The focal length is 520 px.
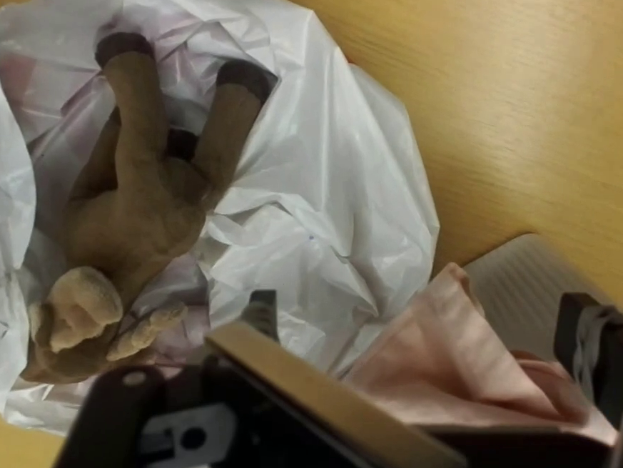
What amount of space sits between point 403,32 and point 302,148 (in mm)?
96

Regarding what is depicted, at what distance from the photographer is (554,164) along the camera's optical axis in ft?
1.16

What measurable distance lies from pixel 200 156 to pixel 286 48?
81mm

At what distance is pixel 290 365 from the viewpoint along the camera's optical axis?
10.4 cm

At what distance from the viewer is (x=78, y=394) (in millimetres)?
357

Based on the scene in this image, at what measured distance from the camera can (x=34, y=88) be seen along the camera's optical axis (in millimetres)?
317

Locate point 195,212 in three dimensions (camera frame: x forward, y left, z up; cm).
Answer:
(30.6, 6.8, 1.3)

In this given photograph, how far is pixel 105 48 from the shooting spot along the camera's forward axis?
30.0 centimetres

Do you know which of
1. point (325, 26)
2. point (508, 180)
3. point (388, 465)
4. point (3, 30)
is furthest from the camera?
point (508, 180)

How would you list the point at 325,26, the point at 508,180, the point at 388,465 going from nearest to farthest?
the point at 388,465, the point at 325,26, the point at 508,180

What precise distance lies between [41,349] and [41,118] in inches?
5.55

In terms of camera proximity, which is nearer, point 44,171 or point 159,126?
point 159,126

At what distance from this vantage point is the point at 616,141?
0.35m

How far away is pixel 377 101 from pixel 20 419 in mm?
310

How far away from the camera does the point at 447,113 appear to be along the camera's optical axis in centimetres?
34.0

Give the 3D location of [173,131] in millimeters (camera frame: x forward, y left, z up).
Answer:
(330, 86, 64)

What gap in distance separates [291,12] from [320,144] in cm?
7.4

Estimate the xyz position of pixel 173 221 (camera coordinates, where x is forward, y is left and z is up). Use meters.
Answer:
(0.301, 0.079, 0.007)

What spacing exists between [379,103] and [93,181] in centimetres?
18.2

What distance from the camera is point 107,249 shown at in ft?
1.02

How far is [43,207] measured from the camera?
345 millimetres

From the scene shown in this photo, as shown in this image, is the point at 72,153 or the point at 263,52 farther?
the point at 72,153

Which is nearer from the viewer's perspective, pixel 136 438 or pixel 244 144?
pixel 136 438
